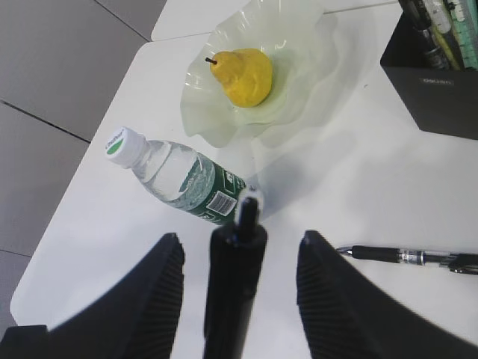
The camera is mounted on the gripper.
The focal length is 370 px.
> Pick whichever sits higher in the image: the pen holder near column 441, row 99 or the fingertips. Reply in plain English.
In the image, the pen holder near column 441, row 99 appears higher than the fingertips.
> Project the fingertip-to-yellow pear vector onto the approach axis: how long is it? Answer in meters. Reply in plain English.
The approach-axis offset between the TCP and the yellow pear is 0.350m.
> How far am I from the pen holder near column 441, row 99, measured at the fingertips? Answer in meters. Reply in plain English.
Distance from the claw tips to the pen holder is estimated at 0.216m.
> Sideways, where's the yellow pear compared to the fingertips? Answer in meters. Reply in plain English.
With respect to the gripper tips, the lateral displacement of the yellow pear is 0.014m right.
